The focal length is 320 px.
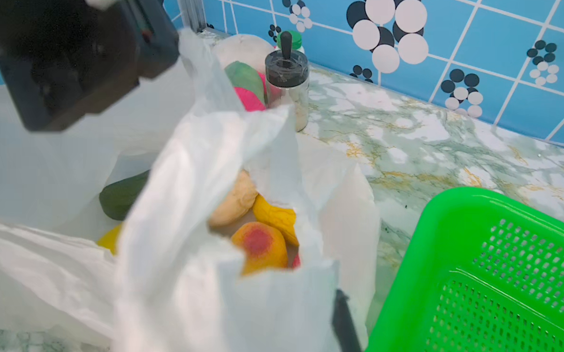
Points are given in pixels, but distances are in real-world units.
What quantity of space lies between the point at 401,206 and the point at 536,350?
0.19 meters

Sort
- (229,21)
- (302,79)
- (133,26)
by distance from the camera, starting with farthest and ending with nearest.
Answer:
(229,21) → (302,79) → (133,26)

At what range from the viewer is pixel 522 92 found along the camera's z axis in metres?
0.47

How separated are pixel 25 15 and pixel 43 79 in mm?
30

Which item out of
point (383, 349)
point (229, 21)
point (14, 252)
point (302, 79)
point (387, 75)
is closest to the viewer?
point (14, 252)

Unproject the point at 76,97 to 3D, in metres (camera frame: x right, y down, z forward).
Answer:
(-0.088, -0.033, 0.148)

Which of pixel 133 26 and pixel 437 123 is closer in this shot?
pixel 133 26

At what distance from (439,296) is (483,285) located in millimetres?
53

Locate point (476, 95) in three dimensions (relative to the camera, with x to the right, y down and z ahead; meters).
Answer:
(0.345, -0.134, 0.515)

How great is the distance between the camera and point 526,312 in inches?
12.96

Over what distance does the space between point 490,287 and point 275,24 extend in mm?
581

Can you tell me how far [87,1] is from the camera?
0.14 meters

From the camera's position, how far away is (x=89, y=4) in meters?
0.14

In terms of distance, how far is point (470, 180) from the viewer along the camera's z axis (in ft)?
1.43

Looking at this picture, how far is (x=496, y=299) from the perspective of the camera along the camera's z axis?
1.114ft

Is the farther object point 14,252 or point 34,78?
point 14,252

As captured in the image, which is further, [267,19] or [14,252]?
[267,19]

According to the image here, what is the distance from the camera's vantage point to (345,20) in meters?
0.56

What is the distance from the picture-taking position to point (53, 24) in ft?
0.45

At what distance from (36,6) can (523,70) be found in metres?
0.58

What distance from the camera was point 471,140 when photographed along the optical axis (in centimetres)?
47.9

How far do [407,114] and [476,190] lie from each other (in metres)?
0.24

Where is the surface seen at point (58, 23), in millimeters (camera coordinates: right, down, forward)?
(-91, -60, 137)
